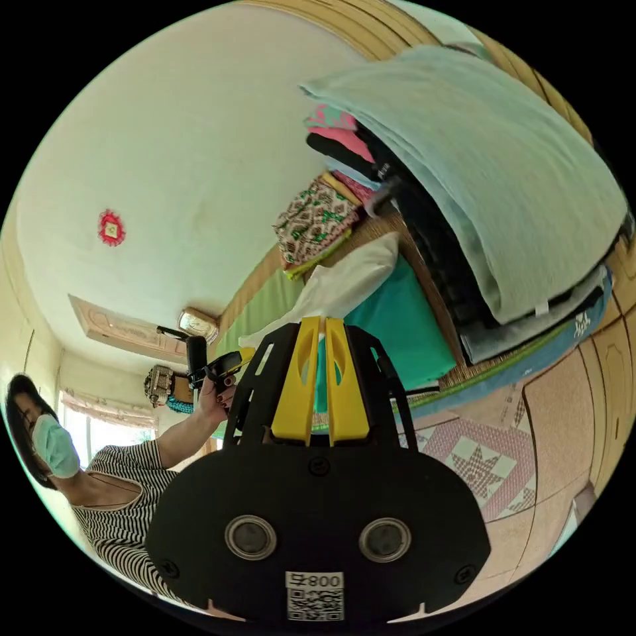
the point at x=348, y=232 or the point at x=180, y=396 in front = point at x=348, y=232
the point at x=423, y=325 depth (millimetres) = 310
lens-to-point at x=322, y=249 distance (millimetres) = 596
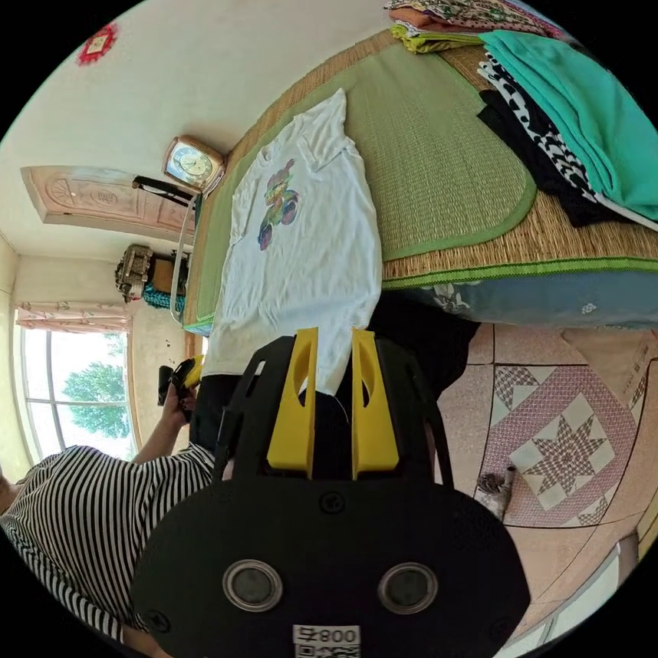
the point at x=480, y=425 or the point at x=197, y=233 in front = point at x=480, y=425
the point at x=458, y=210 depth (millimetres) = 222
lens-to-point at x=149, y=354 distance (millimetres) = 2598
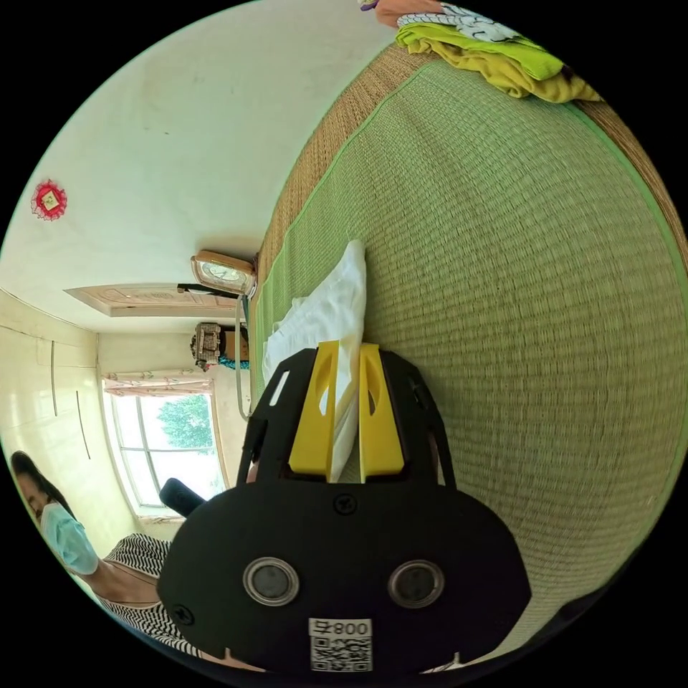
the point at x=188, y=268 or the point at x=178, y=426 in front = point at x=188, y=268
the point at x=211, y=279 depth (millimetres) = 1069
lens-to-point at x=497, y=225 distance (millimetres) = 98
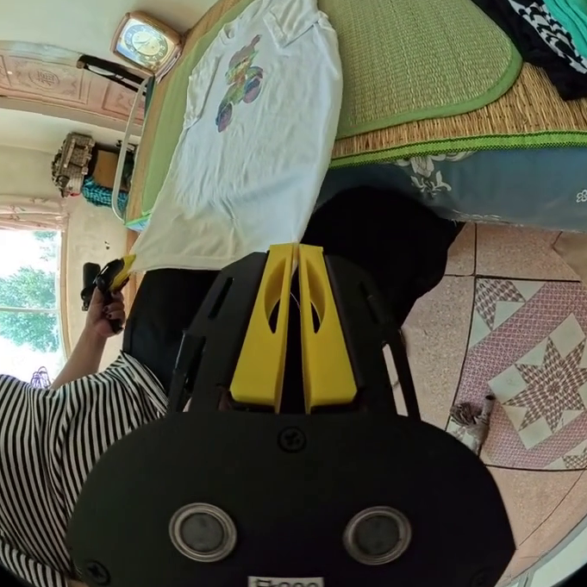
the point at x=117, y=237 or the point at x=501, y=216 in front = point at x=501, y=216
the point at x=427, y=89 depth (millimetres) = 184
lens-to-point at x=118, y=246 distance (millimetres) = 2858
